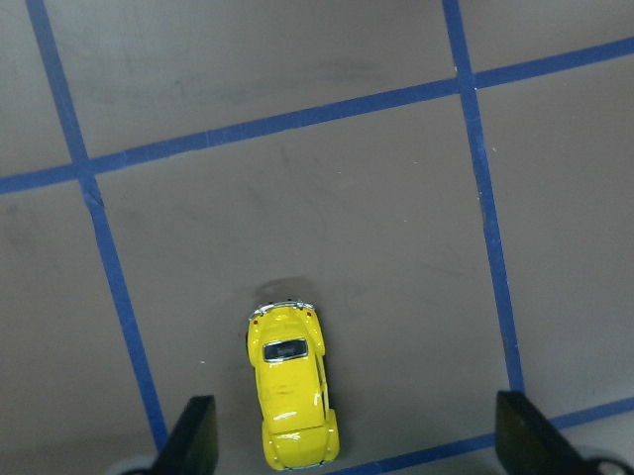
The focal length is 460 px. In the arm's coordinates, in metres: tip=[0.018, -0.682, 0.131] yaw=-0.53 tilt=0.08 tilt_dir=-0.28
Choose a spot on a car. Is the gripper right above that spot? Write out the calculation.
Car: pixel (284, 338)
Spot straight below the gripper: (322, 306)
Offset right in the picture ≈ -0.025 m
Offset up in the picture ≈ -0.011 m
Picture right, in the arm's axes = (cos(yaw), sin(yaw)) = (cos(-0.53), sin(-0.53)) = (0.863, -0.506)
Picture up, in the arm's axes = (-sin(yaw), cos(yaw)) = (0.506, 0.863)
Move = offset right × picture right + offset up × picture up = -0.025 × (0.863, -0.506) + (-0.011) × (0.506, 0.863) = (-0.027, 0.003) m
Target = tip + move = (0.018, -0.682) + (-0.027, 0.003) = (-0.009, -0.679) m
Distance to move = √((-0.027)² + 0.003²) = 0.027 m
Lined up (within 0.02 m)? 0.027 ≥ 0.02, so no
